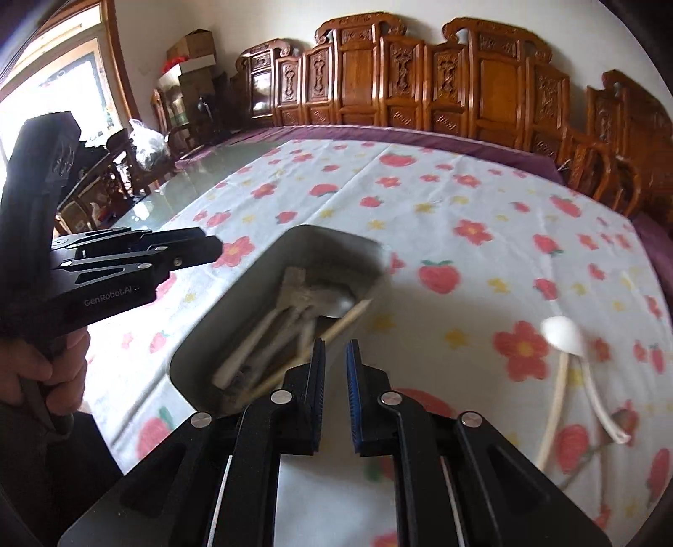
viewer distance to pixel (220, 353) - 228 mm.
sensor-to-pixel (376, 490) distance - 143 mm.
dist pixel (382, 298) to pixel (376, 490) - 165 mm.
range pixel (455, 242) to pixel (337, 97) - 1271 mm.
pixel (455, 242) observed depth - 306 mm.
